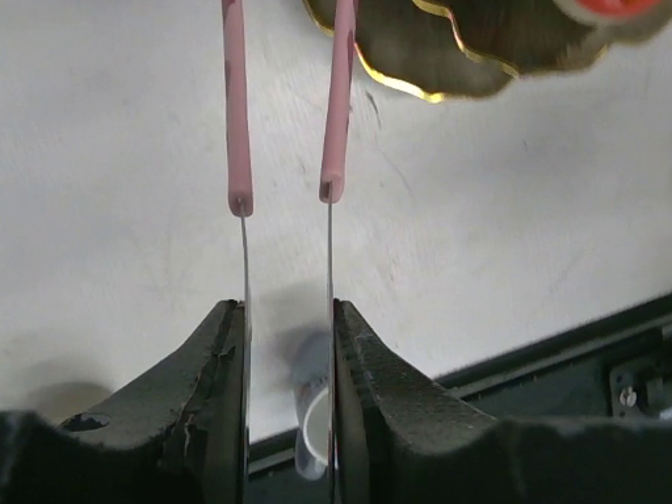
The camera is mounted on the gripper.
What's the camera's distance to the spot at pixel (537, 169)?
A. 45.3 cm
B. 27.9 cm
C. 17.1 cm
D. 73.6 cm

A.

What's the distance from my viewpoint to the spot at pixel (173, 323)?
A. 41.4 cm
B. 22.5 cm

A.

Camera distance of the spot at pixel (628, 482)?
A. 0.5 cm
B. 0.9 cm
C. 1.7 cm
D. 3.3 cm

D.

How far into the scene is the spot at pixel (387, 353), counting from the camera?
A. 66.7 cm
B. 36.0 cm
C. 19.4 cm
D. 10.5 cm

D.

